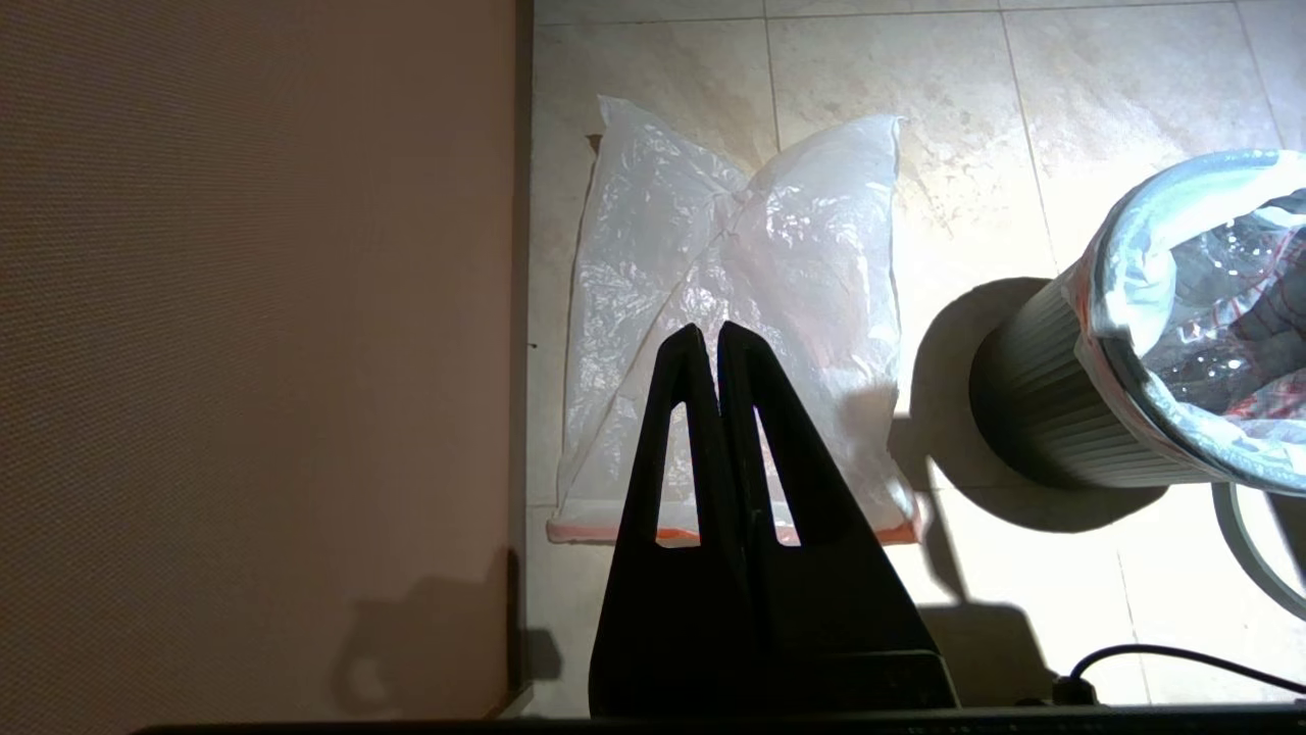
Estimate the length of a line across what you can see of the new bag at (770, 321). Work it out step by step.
Physical size ≈ 34.3 cm
Endpoints: (570, 321), (898, 321)
Size in the image = 898 - 570 = 328 px
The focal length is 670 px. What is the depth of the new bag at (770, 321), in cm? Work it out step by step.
Depth = focal length × physical size / size in the image = 670 × 34.3 / 328 = 70.1 cm
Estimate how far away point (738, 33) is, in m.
0.92
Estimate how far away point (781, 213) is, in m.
0.65
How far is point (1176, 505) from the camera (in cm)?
71.3
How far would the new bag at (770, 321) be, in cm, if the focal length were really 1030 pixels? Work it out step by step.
Depth = focal length × physical size / size in the image = 1030 × 34.3 / 328 = 107.7 cm
